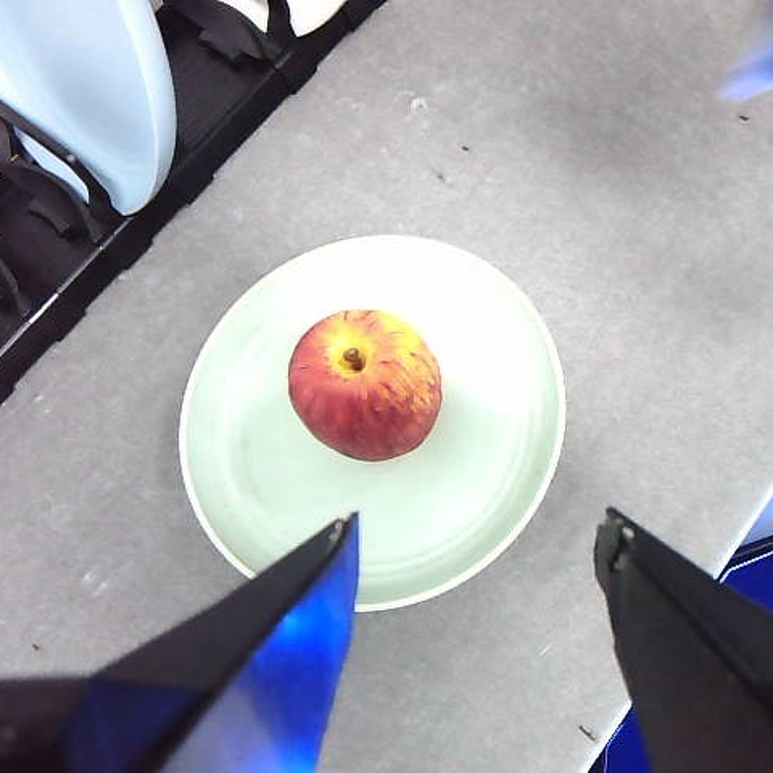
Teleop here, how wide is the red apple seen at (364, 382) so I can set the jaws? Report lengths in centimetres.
Approximately 6.8 centimetres.
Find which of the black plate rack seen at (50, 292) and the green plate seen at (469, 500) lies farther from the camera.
The black plate rack.
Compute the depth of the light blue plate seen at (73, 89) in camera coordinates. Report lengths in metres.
Approximately 0.431 metres.
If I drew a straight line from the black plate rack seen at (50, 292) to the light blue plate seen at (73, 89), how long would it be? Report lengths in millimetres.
Approximately 120 millimetres.
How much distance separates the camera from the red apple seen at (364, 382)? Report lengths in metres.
Approximately 0.303 metres.
